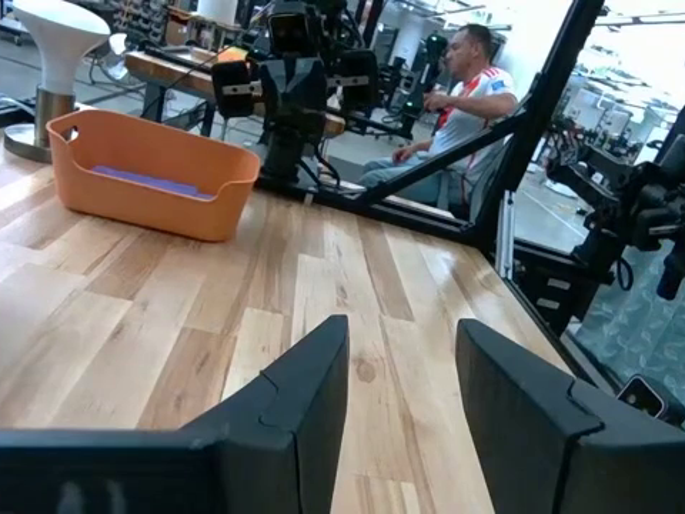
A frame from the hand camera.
pixel (340,229) further than 1 m from cam
Nope.
Find the real distance, not the image one, between pixel (520,460) and pixel (100,227). Use m.
Approx. 0.494 m.
What's the range from the camera to pixel (614,296), in m?
Approx. 2.637 m.
How far from the camera would you say pixel (505,212) is, in m?
Approx. 0.758 m.
Depth of pixel (520,460) from the viewer, in m?
Approx. 0.073 m.
camera to pixel (588,344) distance pls
Use m.
Approx. 2.795 m.
Report the depth value at pixel (100,227). Use m.
Approx. 0.481 m.
